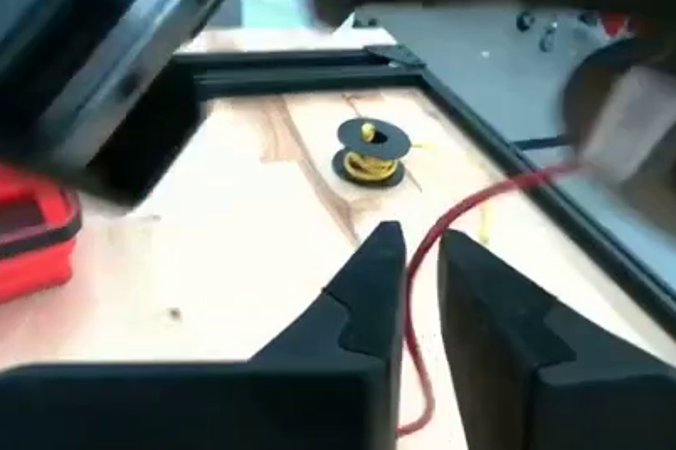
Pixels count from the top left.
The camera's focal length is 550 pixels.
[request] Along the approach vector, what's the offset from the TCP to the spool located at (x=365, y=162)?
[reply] Around 0.348 meters.
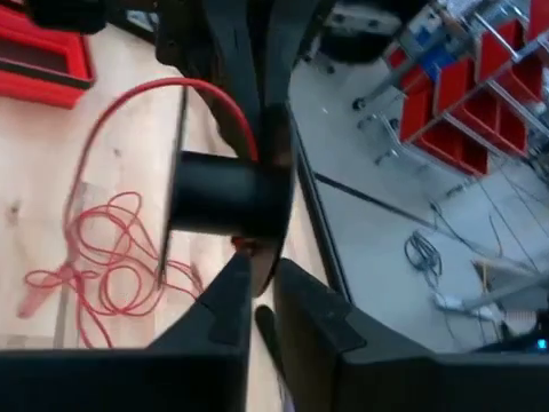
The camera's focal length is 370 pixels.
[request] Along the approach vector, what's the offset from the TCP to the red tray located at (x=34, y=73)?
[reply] Around 0.303 meters.
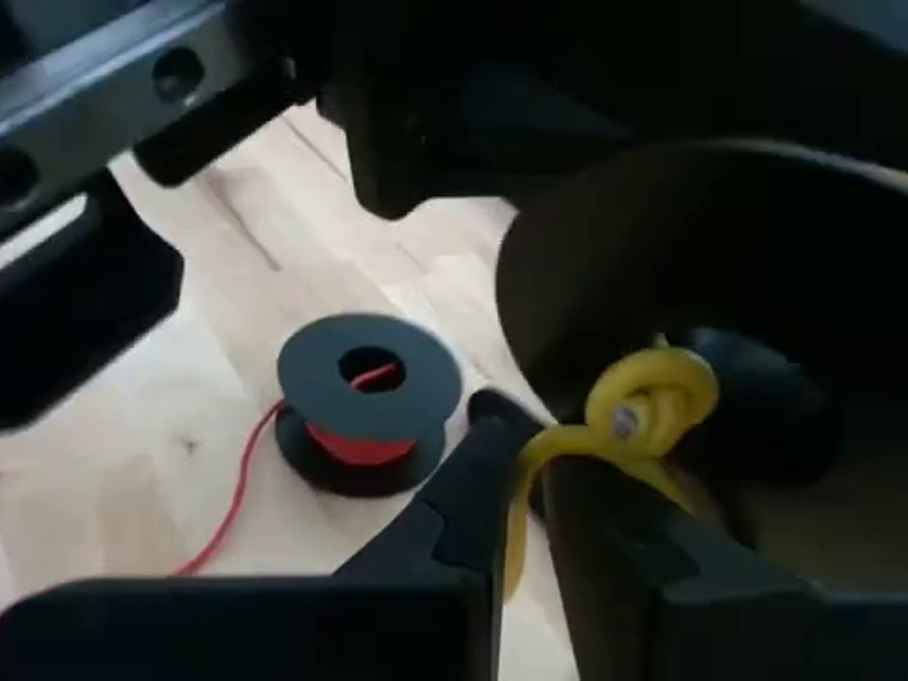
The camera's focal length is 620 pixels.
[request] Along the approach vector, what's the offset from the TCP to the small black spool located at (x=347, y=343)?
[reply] Around 0.123 meters.
